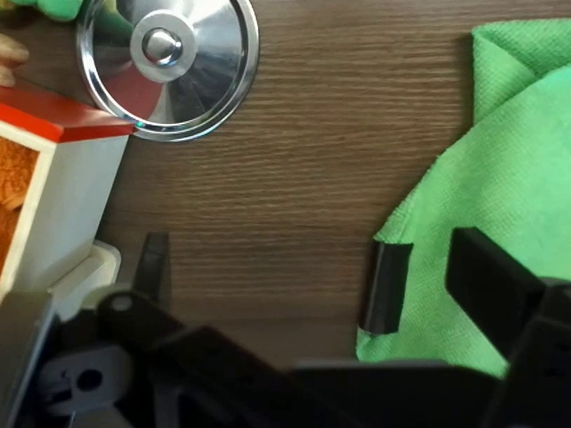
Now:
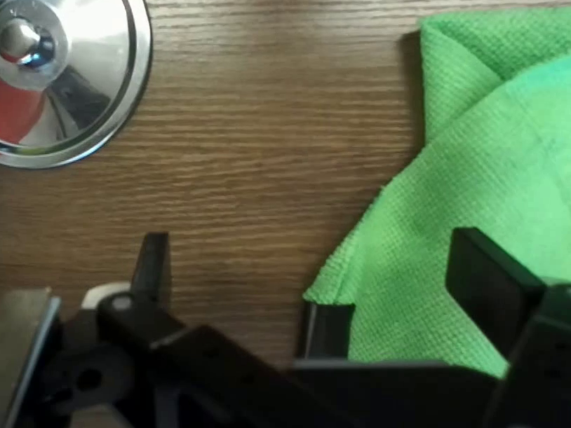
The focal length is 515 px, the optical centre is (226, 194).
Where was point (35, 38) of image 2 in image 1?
[171, 42]
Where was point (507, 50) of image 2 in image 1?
[541, 53]
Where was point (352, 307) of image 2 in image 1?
[411, 245]
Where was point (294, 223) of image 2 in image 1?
[367, 183]
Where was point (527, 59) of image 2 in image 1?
[556, 59]
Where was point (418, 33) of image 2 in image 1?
[471, 39]
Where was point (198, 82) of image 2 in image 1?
[295, 75]
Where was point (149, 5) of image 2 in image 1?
[257, 15]
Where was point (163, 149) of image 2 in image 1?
[267, 127]
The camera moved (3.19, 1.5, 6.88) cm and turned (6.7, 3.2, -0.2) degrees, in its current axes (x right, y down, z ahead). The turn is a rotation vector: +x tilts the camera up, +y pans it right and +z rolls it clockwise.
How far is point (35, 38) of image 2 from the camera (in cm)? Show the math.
Match in image 1: (171, 42)
Lens distortion: small
Without the rotation = (171, 42) rotated by (-6.7, -3.2, 0.2) degrees = (144, 104)
Parallax in x = 144 - 35 = 109 px
Pixels from centre = 144 - 226 = -82 px
Depth = (focal length * move right - pixels from centre * move ahead) / parallax = (515 * 3.19 - (-82) * 6.88) / 109 = (1642.85 - (-564.16)) / 109 = 2207.01 / 109 = 20.2 cm
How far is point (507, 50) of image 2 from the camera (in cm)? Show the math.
Match in image 1: (541, 53)
Lens distortion: small
Without the rotation = (541, 53) rotated by (-6.7, -3.2, 0.2) degrees = (496, 120)
Parallax in y = 120 - 50 = 70 px
Pixels from centre = 120 - 194 = -74 px
Depth = (focal length * move down - pixels from centre * move ahead) / parallax = (515 * 1.5 - (-74) * 6.88) / 70 = (772.5 - (-509.12)) / 70 = 1281.62 / 70 = 18.3 cm
